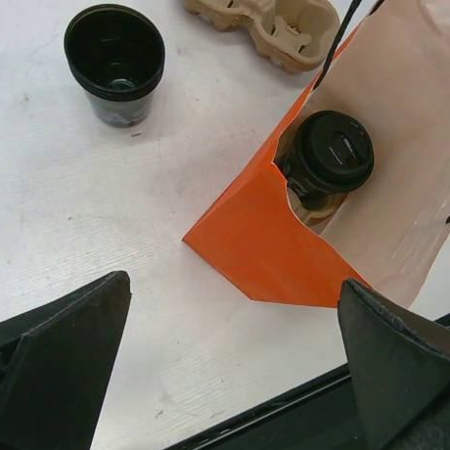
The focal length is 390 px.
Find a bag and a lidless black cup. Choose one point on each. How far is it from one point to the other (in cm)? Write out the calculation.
Bag: at (428, 72), depth ≈ 31.5 cm
Lidless black cup: at (113, 46), depth ≈ 39.7 cm
Gap across the image ≈ 29.5 cm
Depth gap = 39.7 - 31.5 = 8.2 cm
Straight-line distance = √(gap across the image² + depth gap²) = √(29.5² + 8.2²) = 30.6 cm
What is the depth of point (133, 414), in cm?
40.5
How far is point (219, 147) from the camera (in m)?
0.480
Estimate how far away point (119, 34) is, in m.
0.383
